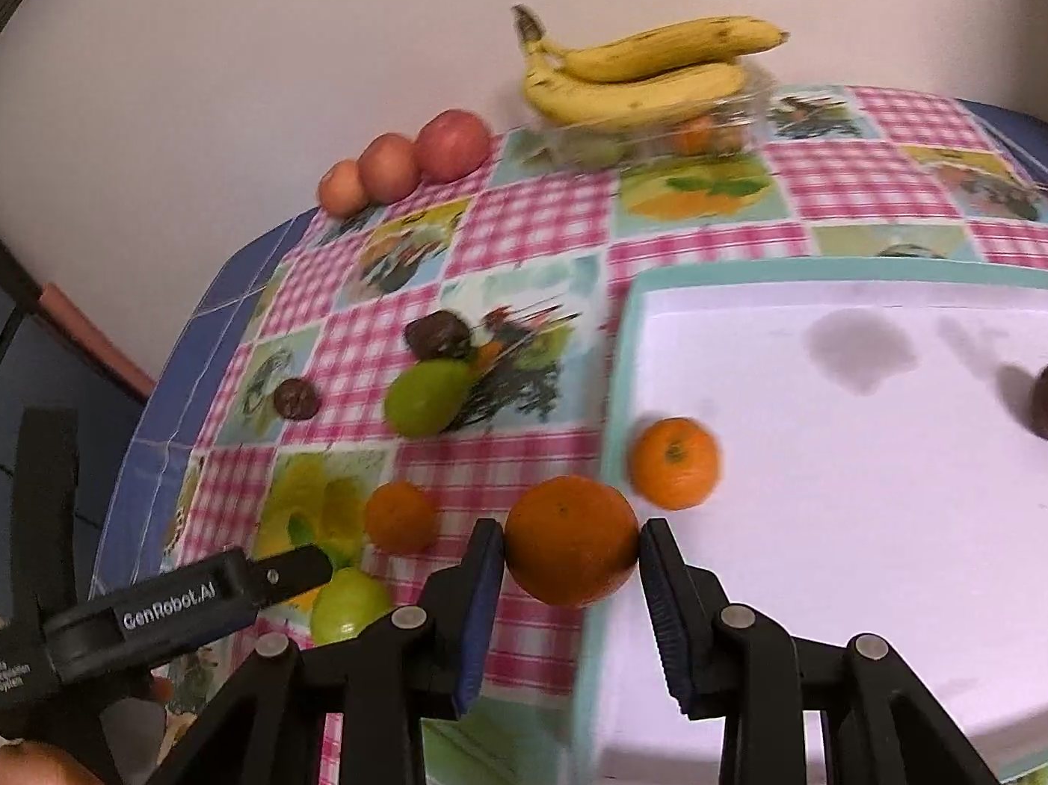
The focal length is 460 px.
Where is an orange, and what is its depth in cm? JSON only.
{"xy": [570, 532], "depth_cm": 11.4}
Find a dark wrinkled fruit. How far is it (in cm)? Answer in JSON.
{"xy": [442, 334], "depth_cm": 24.7}
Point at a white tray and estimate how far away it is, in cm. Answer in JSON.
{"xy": [890, 495], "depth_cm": 15.3}
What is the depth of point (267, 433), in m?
0.309
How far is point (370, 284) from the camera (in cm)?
34.7
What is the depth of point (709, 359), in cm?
21.3
